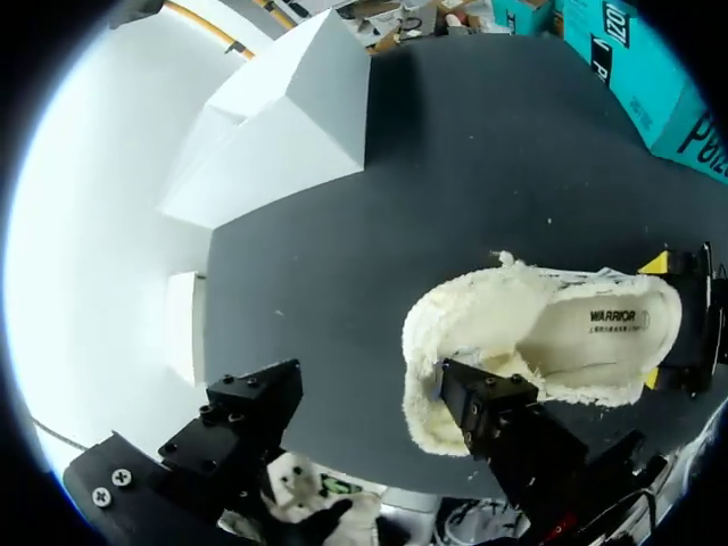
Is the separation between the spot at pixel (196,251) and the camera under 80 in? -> Yep.
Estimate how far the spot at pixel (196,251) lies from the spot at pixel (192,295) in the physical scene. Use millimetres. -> Approximately 505 mm.
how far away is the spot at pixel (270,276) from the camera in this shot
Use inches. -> Approximately 12.6 in.
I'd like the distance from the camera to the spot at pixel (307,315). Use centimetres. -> Approximately 28.1 cm.
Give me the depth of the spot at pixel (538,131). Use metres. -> Approximately 0.179 m.
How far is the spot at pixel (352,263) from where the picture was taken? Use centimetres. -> Approximately 26.2 cm.
